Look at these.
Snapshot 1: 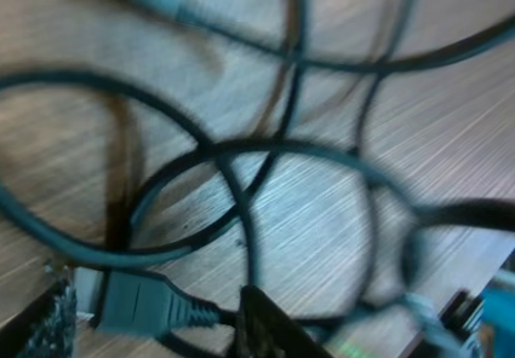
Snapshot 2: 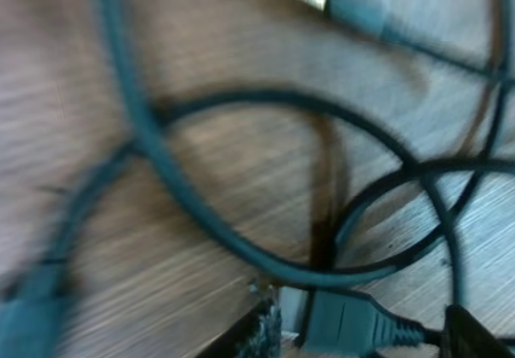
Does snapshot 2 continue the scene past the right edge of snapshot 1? no
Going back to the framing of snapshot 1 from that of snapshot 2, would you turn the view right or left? right
